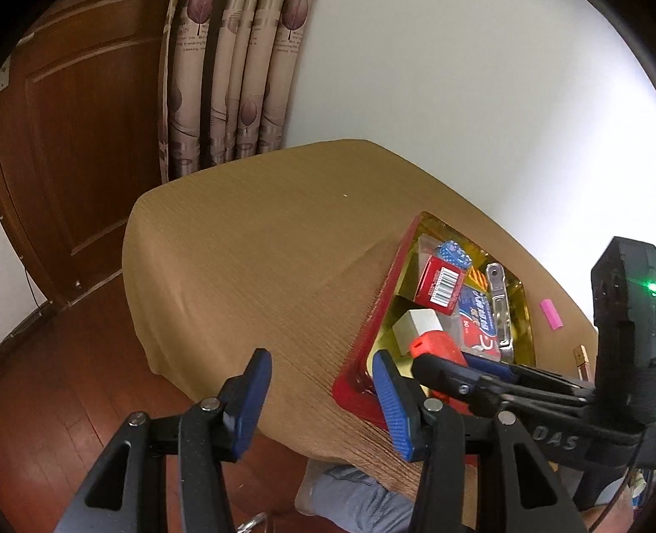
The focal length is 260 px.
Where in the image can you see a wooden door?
(74, 142)

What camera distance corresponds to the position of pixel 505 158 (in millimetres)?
451

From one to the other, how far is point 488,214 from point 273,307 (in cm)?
57.3

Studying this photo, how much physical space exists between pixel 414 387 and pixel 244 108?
84.6 centimetres

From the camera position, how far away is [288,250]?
0.932 feet

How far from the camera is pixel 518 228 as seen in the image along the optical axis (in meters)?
0.502

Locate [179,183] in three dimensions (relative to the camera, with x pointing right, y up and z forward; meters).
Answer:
(-0.217, 0.125, 0.322)

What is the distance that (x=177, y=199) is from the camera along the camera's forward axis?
0.980 ft

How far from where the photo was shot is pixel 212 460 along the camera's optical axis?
4.7 cm

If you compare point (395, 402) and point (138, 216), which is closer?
point (395, 402)

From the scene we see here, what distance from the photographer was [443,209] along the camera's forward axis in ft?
1.547

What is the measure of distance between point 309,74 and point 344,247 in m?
0.670

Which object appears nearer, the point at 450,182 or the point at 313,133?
the point at 450,182

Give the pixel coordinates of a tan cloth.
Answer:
(250, 255)

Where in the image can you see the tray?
(359, 361)

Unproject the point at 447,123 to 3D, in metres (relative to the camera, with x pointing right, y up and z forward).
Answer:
(0.284, 0.345, 0.502)

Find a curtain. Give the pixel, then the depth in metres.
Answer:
(229,79), 0.563 metres

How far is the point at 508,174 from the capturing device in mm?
465

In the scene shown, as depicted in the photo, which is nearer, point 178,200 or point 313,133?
point 178,200

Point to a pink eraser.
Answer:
[551,314]

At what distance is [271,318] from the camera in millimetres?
223

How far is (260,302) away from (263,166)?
268 millimetres
